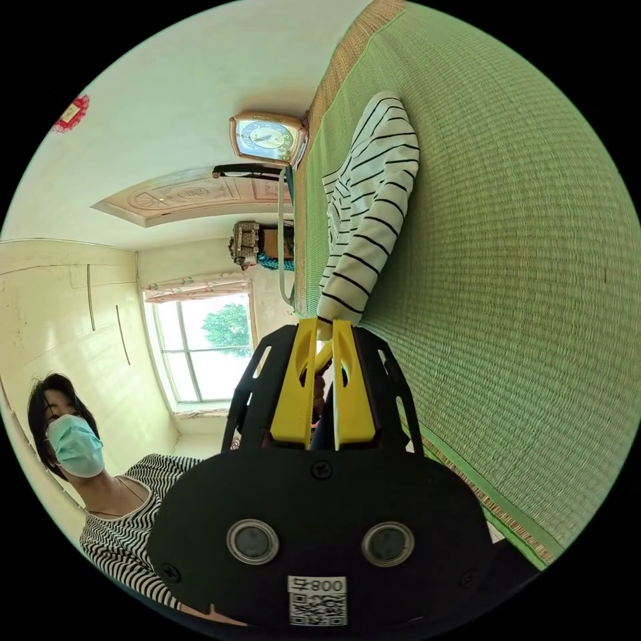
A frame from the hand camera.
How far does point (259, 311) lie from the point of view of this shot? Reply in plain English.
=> It's about 3.1 meters away.
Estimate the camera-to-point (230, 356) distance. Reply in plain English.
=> About 3.3 meters from the camera.
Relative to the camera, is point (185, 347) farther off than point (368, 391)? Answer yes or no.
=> Yes
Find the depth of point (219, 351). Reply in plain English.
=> About 3.3 meters.
